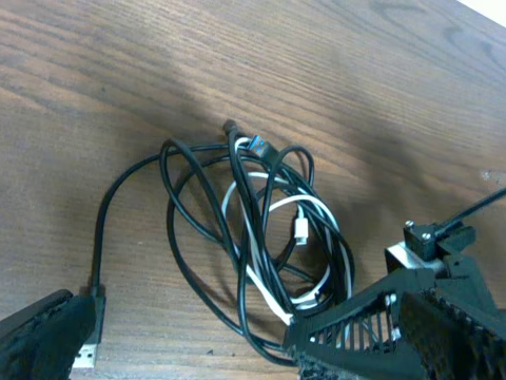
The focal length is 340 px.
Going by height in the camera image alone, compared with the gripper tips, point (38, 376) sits lower.
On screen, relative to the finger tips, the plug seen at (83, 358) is lower.
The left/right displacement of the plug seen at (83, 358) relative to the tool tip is 4.1 centimeters to the left.
